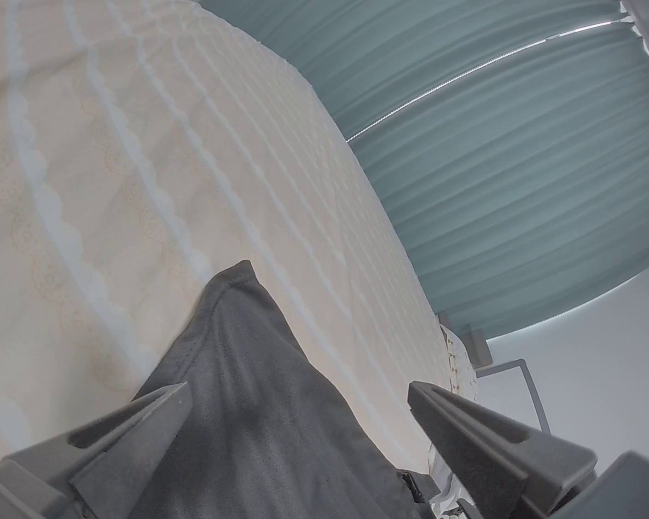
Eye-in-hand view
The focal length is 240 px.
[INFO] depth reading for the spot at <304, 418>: 180 mm
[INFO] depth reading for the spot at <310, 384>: 201 mm
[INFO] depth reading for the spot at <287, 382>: 185 mm
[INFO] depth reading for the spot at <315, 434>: 181 mm
